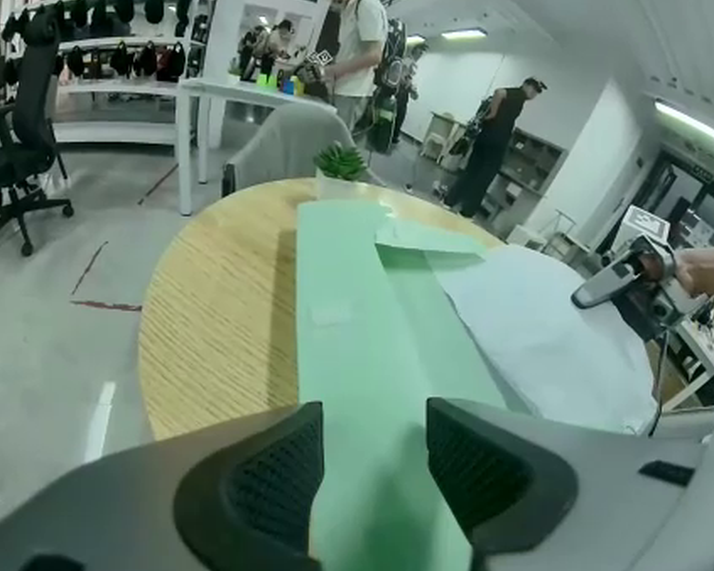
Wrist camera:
- Work out how far the surface at x=397, y=76 is from the camera's viewpoint.
- Depth: 1.22 m.
- Tell me which of the surface at x=419, y=117 and the surface at x=205, y=112 sits nearer to the lens.
- The surface at x=205, y=112, I think.
- Find the depth of the surface at x=549, y=250.
- Maybe 3.12 m.
- What depth does the camera see the surface at x=302, y=144 at?
- It's 0.80 m away.
- Work out whether the surface at x=318, y=254 or the surface at x=319, y=203 is the more distant one.
- Looks like the surface at x=319, y=203.
- I want to know how far the surface at x=319, y=203 is from the surface at x=397, y=76.
- Straight line: 1.49 m.
